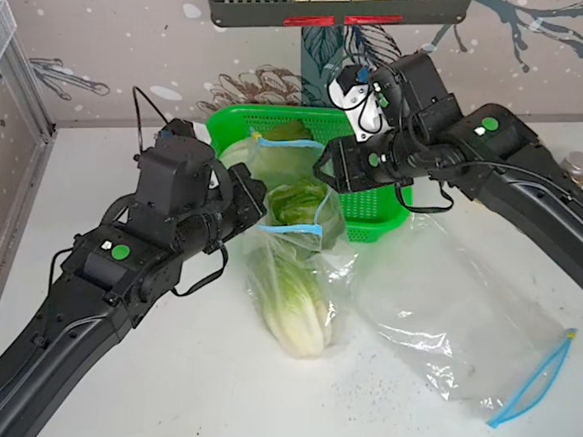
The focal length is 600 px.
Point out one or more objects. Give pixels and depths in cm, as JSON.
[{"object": "small clear spice bottle", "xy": [578, 166], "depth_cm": 101.6}]
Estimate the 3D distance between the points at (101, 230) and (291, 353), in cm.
44.7
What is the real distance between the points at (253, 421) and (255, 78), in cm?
65.3
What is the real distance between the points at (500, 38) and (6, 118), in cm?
96.7
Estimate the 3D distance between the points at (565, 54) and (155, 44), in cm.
80.6
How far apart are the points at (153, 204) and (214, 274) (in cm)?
11.3
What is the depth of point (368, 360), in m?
0.912
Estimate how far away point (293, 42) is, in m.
1.165
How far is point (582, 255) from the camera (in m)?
0.495
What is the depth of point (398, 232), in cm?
99.4
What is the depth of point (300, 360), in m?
0.897
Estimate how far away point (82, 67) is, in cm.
118.7
